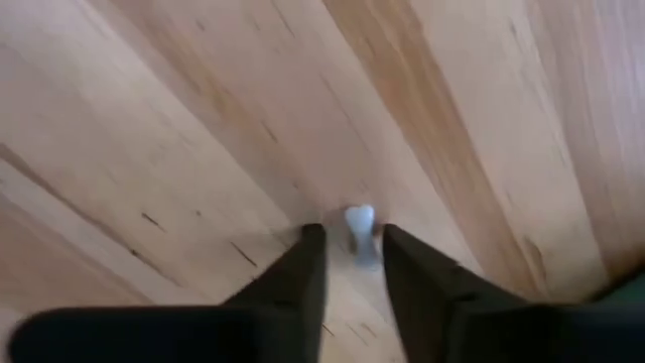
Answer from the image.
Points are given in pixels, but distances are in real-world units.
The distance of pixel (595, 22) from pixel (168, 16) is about 110 mm.
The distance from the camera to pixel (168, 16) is 72 mm.
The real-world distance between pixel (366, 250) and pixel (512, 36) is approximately 77 mm.
